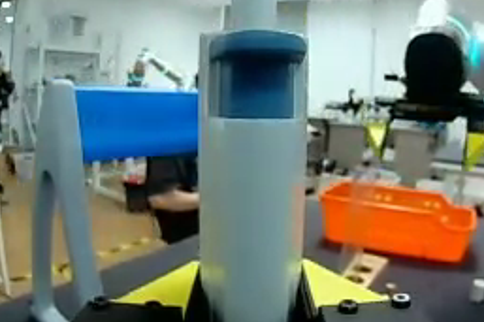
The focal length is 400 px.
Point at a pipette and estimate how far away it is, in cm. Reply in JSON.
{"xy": [251, 268], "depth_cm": 8.0}
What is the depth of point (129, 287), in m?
0.492
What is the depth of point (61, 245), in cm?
229.8
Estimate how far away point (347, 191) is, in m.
0.817
